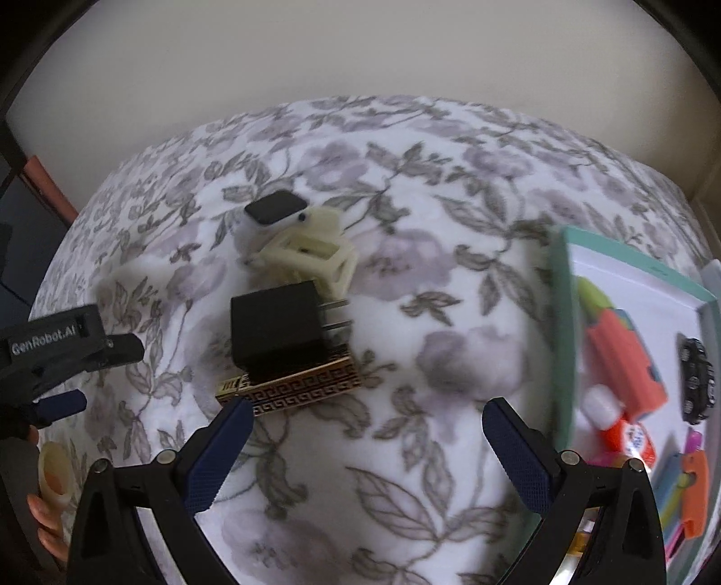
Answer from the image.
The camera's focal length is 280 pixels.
I need the actual distance from the point at column 328, row 429 to the point at column 334, row 93, not the on-screen one. Reply in plain English. Answer: Best guess: 0.419 m.
Which one's further back, the point at column 529, row 215 or the point at column 328, row 429? Reply in plain English. Answer: The point at column 529, row 215.
Identify the one closer to the camera: the point at column 334, row 93 or the point at column 476, row 375. Reply in plain English. Answer: The point at column 476, row 375 is closer.
Am I right that the point at column 255, row 485 is closer to the camera than the point at column 161, row 226, or not? Answer: Yes.
Can you tell how far the point at column 175, row 258 is from the camera? Reply in plain English. Answer: Depth: 0.208 m.
how far is it the point at column 255, row 485 to the point at column 529, row 215
Reply in plain English. Answer: They're about 0.265 m apart.
